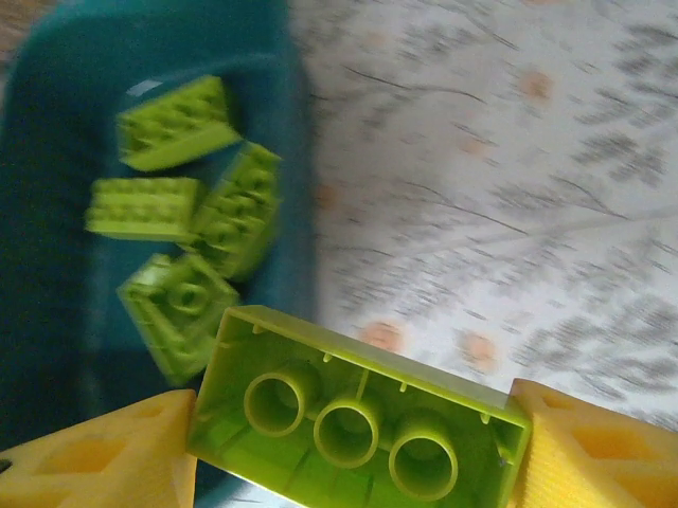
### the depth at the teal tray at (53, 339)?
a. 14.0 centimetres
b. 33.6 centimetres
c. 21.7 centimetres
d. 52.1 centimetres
c.

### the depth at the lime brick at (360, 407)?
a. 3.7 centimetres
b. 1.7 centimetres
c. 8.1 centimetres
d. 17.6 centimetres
c.

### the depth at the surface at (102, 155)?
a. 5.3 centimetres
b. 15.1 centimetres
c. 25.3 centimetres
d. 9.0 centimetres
c.

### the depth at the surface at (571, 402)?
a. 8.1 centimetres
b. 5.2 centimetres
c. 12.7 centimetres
a.

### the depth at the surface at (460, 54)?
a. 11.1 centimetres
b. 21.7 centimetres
b.

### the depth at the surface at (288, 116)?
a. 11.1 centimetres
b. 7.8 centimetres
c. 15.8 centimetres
c.

